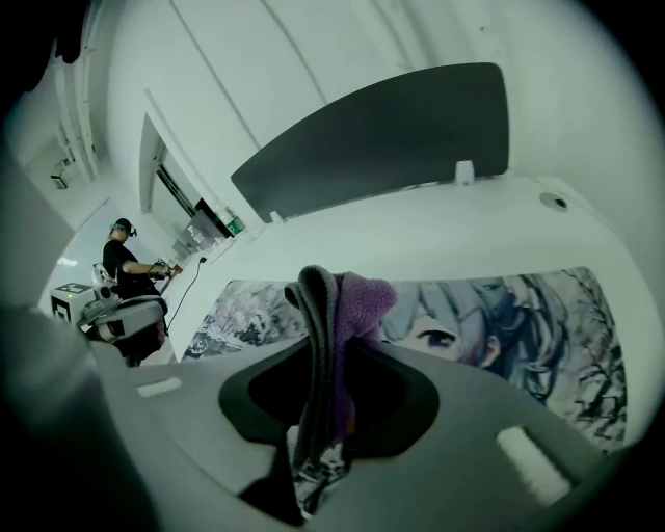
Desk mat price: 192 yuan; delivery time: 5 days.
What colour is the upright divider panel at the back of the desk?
Dark grey
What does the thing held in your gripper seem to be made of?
It seems to be made of soft, fuzzy fabric.
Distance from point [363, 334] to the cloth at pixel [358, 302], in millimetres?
About 22 mm.
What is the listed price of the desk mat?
The desk mat is listed at 192 yuan.
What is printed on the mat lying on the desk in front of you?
The mat has an anime-style character with pale bluish hair printed on it.
